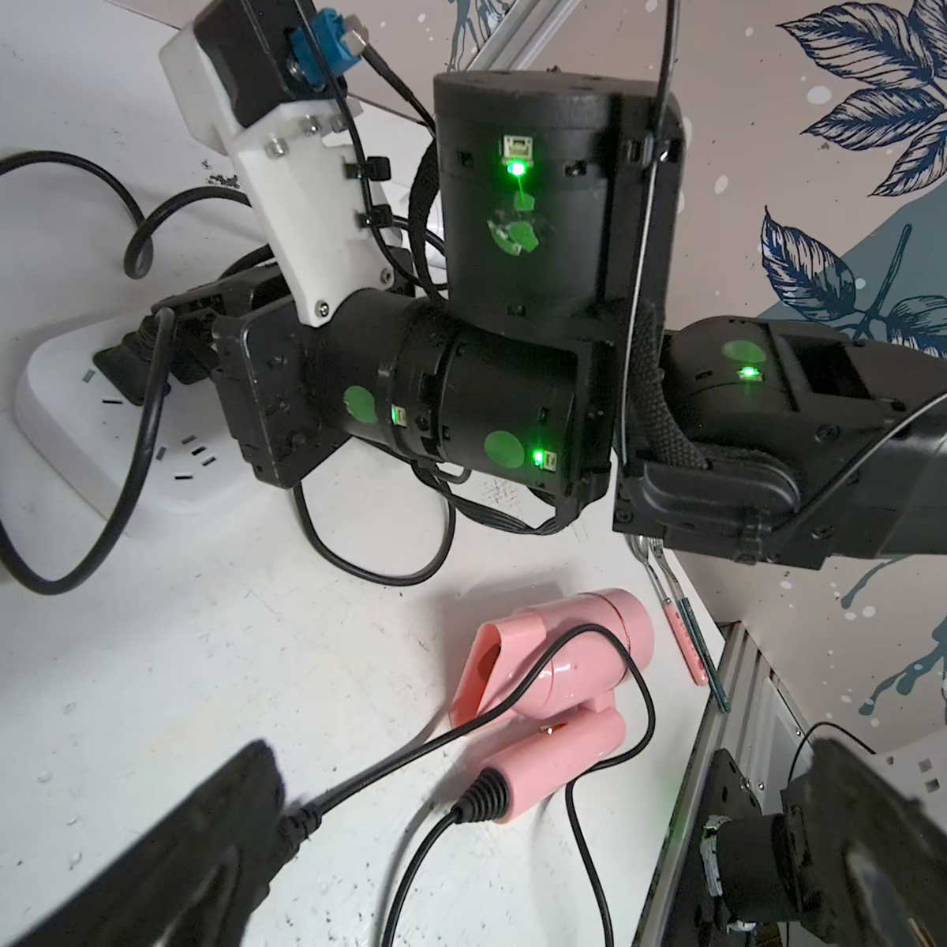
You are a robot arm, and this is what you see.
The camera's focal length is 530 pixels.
### An arrow drawn on the photo from the pink blow dryer at (x=571, y=695) to the white power strip at (x=77, y=419) points which way horizontally, left or right?
Left.

### Quick one: tapping the pink blow dryer at (x=571, y=695) to move it nearer the white power strip at (x=77, y=419). right or left side, as seen in the image?
Right.

